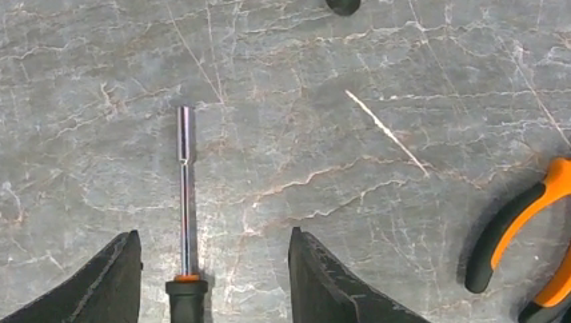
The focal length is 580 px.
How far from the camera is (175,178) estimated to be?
1.140ft

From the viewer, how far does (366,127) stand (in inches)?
13.78

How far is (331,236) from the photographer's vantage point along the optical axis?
344mm

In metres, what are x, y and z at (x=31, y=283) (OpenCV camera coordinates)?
(-0.158, 0.076, 0.342)

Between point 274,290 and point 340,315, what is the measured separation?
25.6 centimetres

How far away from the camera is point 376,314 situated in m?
0.093

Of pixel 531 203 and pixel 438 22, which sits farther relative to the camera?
pixel 438 22

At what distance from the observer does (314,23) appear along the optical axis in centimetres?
35.6

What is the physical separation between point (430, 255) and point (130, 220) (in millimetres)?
179

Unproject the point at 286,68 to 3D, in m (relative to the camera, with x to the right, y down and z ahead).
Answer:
(-0.001, -0.056, 0.354)

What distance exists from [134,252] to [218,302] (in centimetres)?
22.1

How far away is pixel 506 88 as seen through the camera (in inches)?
13.85

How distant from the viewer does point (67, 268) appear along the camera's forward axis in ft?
1.124

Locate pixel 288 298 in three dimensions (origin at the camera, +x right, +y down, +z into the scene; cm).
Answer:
(0.1, 8.1, 34.1)

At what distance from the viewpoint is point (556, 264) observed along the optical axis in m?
0.343

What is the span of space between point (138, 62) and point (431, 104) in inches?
7.06

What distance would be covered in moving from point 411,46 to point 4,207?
0.269 meters

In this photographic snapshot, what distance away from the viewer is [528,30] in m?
0.355

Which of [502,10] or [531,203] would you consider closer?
[531,203]

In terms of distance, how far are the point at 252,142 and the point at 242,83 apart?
3.7cm
